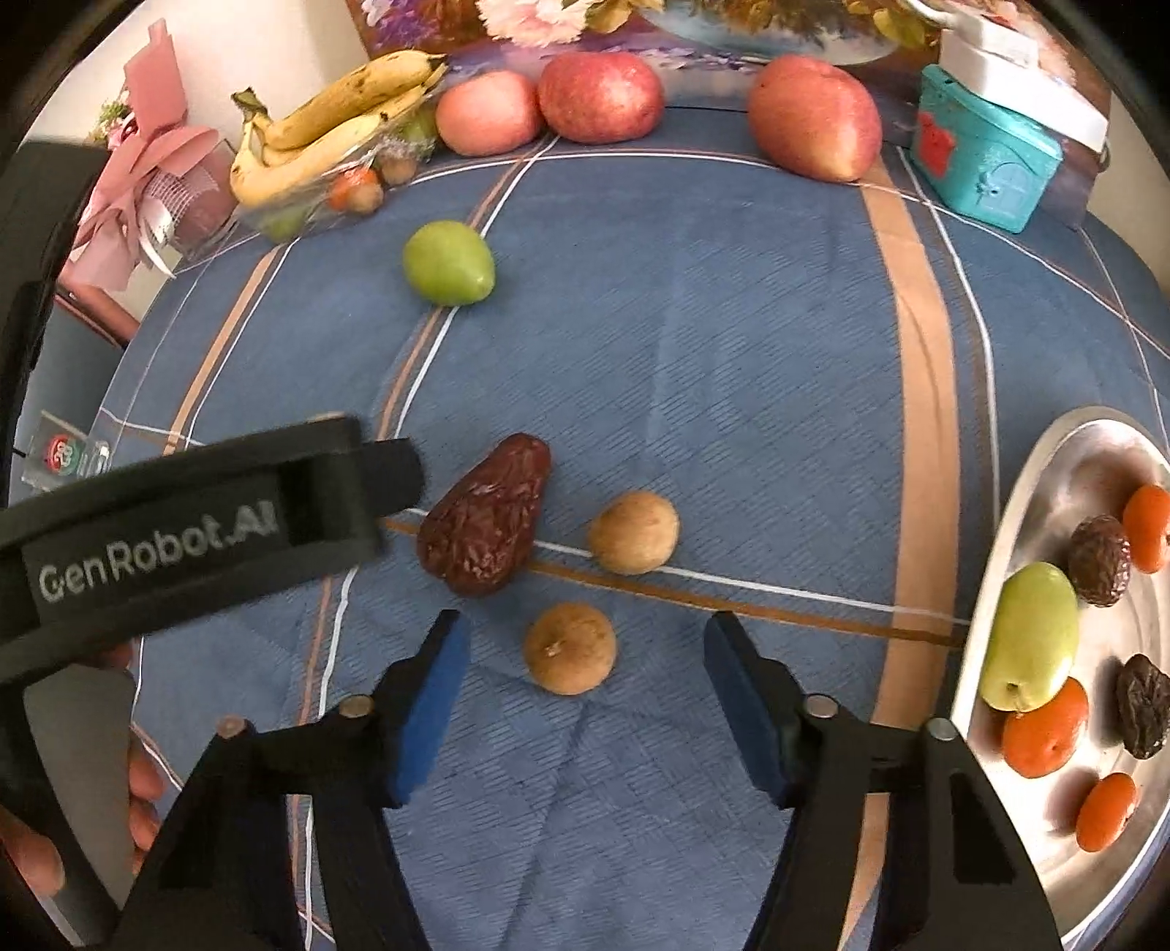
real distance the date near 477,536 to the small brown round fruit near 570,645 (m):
0.040
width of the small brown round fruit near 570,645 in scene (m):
0.026
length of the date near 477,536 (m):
0.052
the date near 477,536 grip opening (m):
0.030
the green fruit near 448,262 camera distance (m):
0.166
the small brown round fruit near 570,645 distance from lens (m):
0.116
